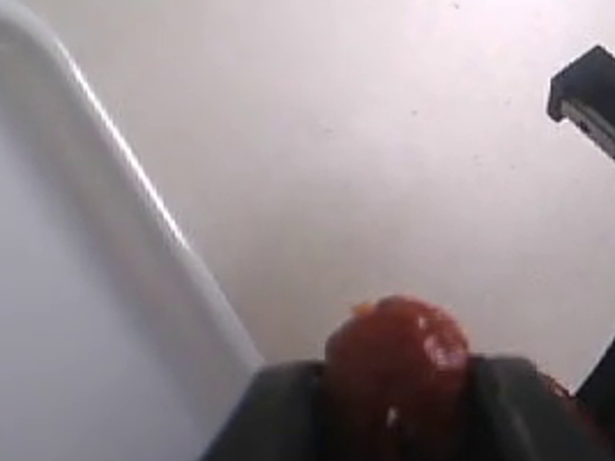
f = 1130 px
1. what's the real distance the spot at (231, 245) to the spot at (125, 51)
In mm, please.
~61 millimetres
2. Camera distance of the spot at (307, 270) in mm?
~337 millimetres
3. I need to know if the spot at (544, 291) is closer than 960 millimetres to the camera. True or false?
true
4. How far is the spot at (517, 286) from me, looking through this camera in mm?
~400 millimetres
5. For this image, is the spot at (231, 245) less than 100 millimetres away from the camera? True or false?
false
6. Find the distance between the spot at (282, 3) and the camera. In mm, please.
~353 millimetres
